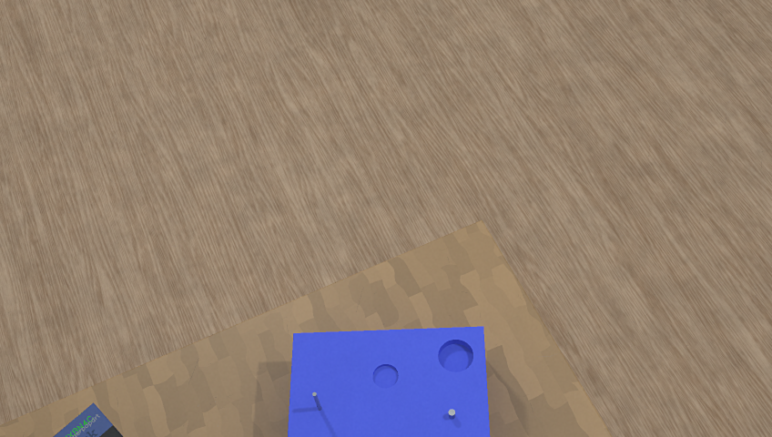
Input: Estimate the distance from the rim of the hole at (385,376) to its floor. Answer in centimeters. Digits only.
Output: 0.4
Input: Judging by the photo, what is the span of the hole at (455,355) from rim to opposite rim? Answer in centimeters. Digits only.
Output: 3.8
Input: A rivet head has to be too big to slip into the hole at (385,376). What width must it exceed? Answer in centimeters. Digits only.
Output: 2.7
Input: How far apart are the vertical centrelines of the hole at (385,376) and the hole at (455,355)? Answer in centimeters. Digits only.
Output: 7.7
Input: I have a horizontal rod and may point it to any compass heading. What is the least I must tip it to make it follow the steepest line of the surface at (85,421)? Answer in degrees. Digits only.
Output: 0
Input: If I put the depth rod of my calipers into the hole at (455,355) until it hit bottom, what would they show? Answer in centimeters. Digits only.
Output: 1.1
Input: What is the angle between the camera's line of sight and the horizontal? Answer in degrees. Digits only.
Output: 57
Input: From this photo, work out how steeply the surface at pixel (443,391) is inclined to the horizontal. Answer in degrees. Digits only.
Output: 0
